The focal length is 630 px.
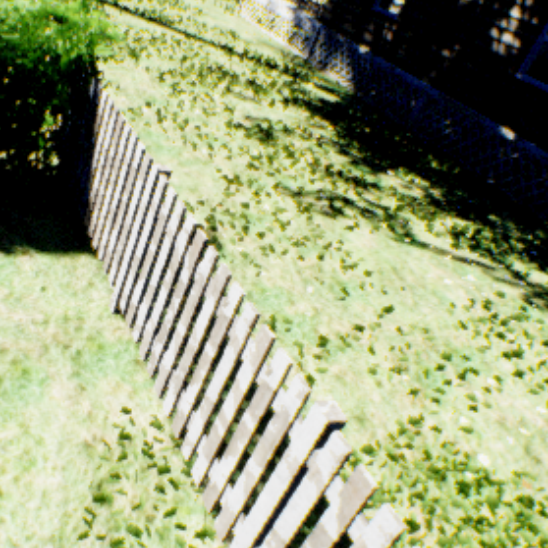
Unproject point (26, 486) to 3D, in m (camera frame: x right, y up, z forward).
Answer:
(-1.49, -1.28, 3.53)

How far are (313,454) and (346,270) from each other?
494 centimetres

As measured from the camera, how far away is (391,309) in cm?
743

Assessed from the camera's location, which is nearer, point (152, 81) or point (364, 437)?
point (364, 437)

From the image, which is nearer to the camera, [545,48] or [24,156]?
[24,156]

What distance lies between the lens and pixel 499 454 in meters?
5.86

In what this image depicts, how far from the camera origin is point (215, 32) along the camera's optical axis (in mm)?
18367

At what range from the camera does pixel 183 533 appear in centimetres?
376

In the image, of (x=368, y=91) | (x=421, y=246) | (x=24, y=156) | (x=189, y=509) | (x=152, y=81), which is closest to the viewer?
(x=189, y=509)

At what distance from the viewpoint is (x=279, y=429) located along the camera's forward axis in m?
3.24

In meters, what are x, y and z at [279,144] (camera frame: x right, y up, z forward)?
(0.00, 2.21, 11.07)

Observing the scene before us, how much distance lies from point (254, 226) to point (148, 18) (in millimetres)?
11019

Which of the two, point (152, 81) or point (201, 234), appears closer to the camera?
point (201, 234)

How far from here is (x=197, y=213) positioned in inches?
302

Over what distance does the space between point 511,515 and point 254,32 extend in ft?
60.4

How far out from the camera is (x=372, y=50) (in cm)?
1696

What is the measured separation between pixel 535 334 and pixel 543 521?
341cm

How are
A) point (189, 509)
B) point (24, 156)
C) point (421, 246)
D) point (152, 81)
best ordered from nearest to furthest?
point (189, 509) < point (24, 156) < point (421, 246) < point (152, 81)

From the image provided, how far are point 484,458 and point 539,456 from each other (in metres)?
0.76

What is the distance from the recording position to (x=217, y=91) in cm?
1288

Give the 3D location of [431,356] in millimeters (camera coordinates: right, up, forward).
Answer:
(1531, -859, 6881)

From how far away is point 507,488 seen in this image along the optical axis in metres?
5.50

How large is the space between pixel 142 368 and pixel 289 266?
2922 mm
